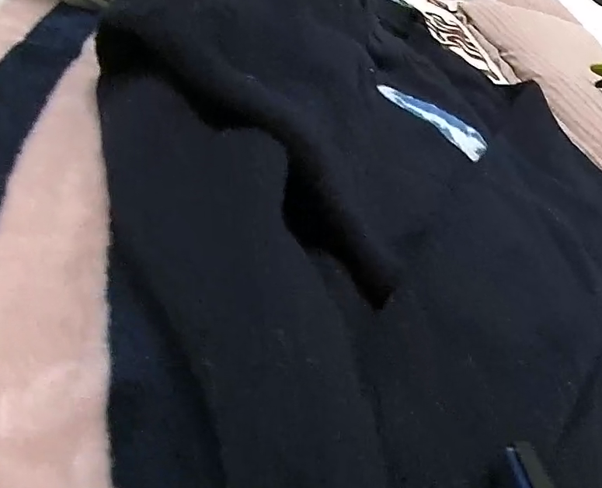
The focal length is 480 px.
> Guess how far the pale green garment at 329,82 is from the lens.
pale green garment not visible
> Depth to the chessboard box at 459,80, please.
chessboard box not visible
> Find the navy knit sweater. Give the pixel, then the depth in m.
370,269, 0.149 meters
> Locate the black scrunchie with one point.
not in this picture
